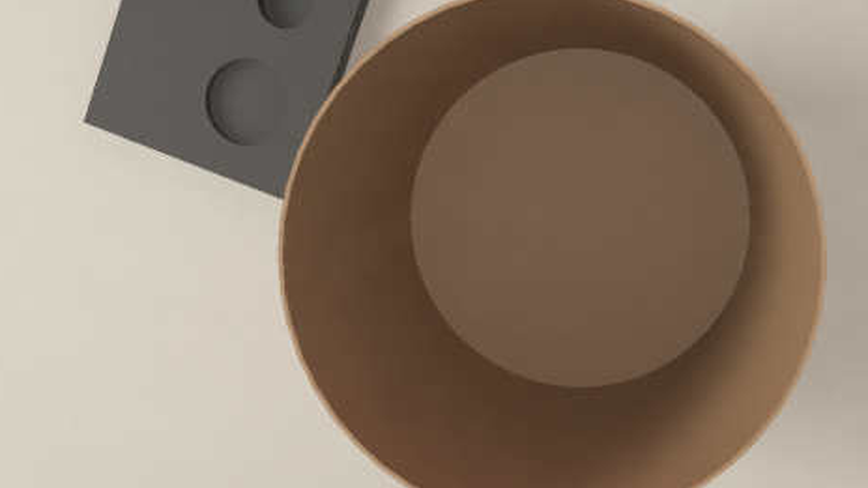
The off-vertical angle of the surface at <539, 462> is 2 degrees.
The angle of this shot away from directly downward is 12 degrees.
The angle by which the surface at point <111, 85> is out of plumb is 90 degrees.
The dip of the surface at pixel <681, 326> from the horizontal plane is 0 degrees.
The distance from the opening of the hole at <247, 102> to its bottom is 0.4 centimeters.
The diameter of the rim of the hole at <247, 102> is 3.1 centimeters.
